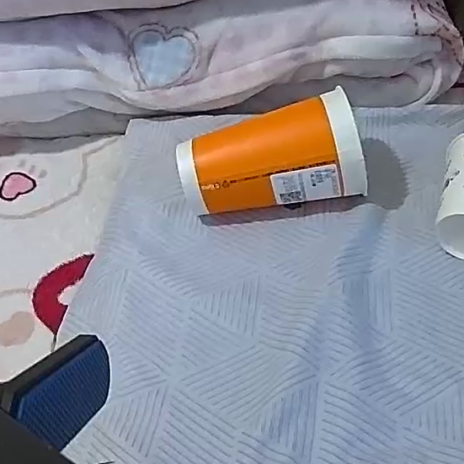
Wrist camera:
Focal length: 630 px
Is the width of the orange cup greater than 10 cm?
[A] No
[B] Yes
[A] No
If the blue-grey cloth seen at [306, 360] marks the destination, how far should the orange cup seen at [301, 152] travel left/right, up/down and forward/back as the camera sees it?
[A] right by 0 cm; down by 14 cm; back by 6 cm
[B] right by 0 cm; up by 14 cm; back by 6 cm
[A] right by 0 cm; down by 14 cm; back by 6 cm
